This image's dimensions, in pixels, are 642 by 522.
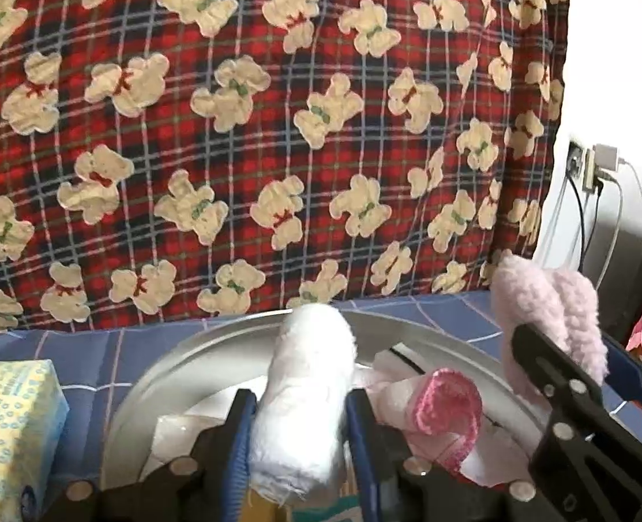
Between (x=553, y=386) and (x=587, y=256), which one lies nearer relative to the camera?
(x=553, y=386)

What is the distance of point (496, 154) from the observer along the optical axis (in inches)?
17.79

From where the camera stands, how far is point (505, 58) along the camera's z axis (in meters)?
0.408

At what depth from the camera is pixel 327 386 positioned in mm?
110

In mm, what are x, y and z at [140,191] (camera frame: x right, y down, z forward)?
(-167, -69, 296)

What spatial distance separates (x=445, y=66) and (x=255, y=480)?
445 millimetres

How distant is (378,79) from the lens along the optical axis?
1.163ft

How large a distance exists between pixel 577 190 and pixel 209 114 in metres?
0.637

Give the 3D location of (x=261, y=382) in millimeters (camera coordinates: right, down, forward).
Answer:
(-48, 97, 269)

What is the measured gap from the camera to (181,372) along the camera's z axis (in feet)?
0.687

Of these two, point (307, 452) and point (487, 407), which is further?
point (487, 407)

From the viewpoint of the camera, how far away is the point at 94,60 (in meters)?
0.225

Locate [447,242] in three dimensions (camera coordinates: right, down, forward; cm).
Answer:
(17.9, -2.9, 47.7)

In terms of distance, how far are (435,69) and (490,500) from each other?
428mm

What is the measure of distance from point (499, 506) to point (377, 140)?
37.5 cm

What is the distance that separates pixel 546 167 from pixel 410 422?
0.500 m

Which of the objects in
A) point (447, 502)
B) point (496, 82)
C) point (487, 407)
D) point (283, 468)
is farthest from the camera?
point (496, 82)

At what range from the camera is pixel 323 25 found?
309 millimetres

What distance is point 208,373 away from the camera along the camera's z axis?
9.29 inches

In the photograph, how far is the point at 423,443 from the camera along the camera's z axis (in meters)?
0.151

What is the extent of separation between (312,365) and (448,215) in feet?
1.320

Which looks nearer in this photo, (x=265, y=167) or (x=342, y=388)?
(x=342, y=388)

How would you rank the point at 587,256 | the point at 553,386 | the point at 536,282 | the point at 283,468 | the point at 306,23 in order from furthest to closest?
the point at 587,256, the point at 306,23, the point at 536,282, the point at 553,386, the point at 283,468
